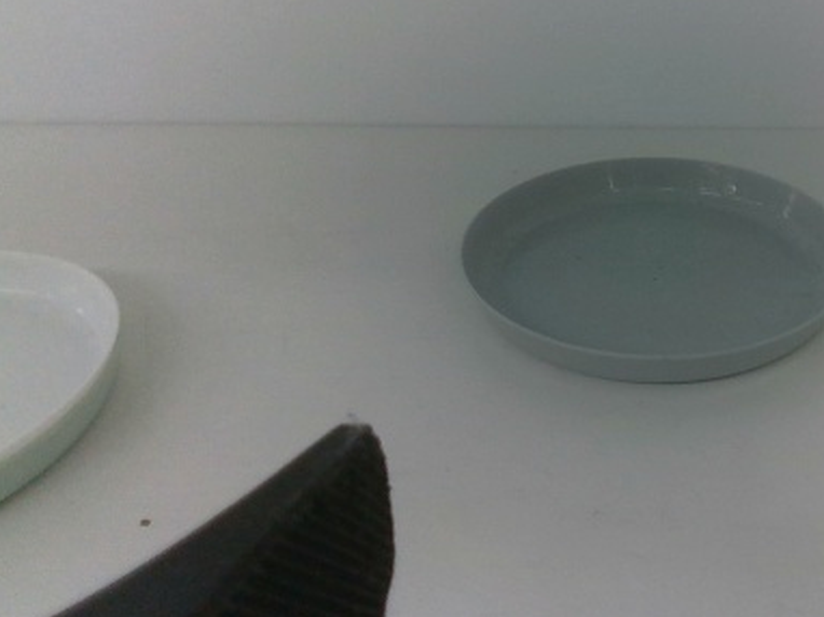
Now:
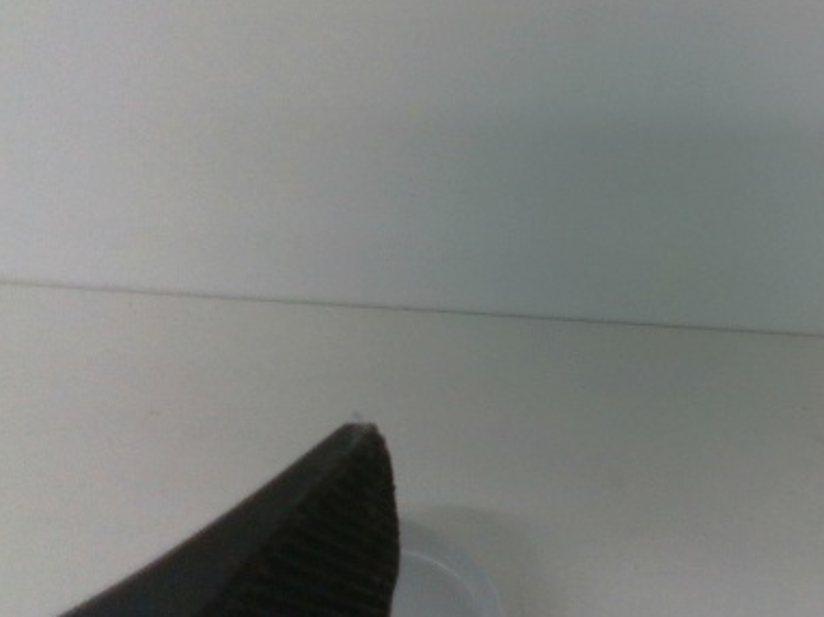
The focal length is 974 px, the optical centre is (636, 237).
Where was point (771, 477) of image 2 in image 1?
[473, 211]
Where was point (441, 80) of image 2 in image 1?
out of view
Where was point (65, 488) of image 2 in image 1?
out of view
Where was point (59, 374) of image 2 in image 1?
out of view
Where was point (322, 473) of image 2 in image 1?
on the gripper
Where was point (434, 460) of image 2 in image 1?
[50, 216]
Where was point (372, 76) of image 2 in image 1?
out of view
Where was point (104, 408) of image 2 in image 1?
out of view
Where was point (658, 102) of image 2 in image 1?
out of view
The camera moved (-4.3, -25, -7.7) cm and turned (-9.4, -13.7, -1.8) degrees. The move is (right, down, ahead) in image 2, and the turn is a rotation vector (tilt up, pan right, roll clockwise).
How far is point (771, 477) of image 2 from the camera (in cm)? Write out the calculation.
Same point in image 1: (473, 211)
Lens distortion: small
Without the rotation = (473, 211) rotated by (9.4, 13.7, 1.8) degrees = (711, 48)
Disparity in y = 48 − 477 = -429 px
Pixels from centre = 48 − 237 = -189 px
Depth = (focal length × move down − pixels from centre × move ahead) / disparity = (974 × (-25) − (-189) × (-7.7)) / (-429) = (-24350 − 1455.3) / (-429) = -25805.3 / (-429) = 60.2 cm
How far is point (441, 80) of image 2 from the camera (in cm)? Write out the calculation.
Same point in image 1: out of view, so can't triangulate
Depth by eye ≈ 63.2 cm
